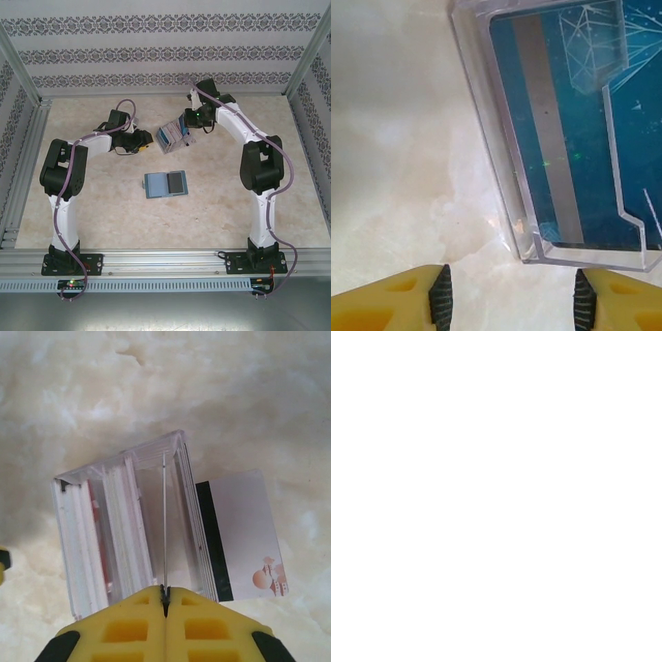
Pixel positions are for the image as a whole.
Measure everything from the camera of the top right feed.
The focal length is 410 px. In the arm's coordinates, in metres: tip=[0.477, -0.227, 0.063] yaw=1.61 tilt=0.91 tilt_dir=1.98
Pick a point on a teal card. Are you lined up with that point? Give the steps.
Teal card: pixel (600, 123)
Spot straight below the gripper: (404, 237)
Gap right in the image ≈ 0.045 m
Gap up in the image ≈ 0.033 m
Image right, in the arm's axes = (cos(yaw), sin(yaw)) = (cos(1.61), sin(1.61)) = (-0.039, 0.999)
Image up, in the arm's axes = (-sin(yaw), cos(yaw)) = (-0.999, -0.039)
Move = gap right × image right + gap up × image up = 0.045 × (-0.039, 0.999) + 0.033 × (-0.999, -0.039) = (-0.035, 0.044) m
Target = tip + move = (0.477, -0.227) + (-0.035, 0.044) = (0.442, -0.183) m
Distance to move = √((-0.035)² + 0.044²) = 0.056 m
Lined up (within 0.02 m)? 0.056 ≥ 0.02, so no
